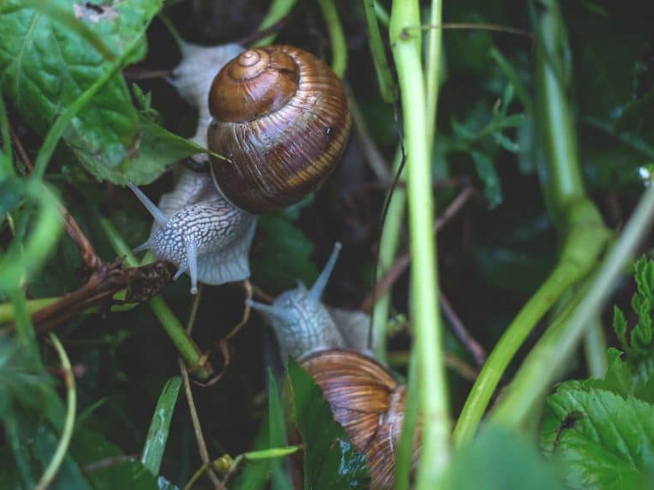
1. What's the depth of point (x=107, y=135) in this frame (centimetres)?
Approximately 21.8 cm.
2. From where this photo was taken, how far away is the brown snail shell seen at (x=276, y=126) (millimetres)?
Approximately 242 mm.
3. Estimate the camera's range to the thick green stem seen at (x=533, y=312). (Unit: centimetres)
Approximately 23.6 cm.
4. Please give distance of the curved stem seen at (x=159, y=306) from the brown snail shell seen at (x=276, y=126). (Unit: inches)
Approximately 2.0 in.
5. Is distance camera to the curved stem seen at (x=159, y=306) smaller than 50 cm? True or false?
True.
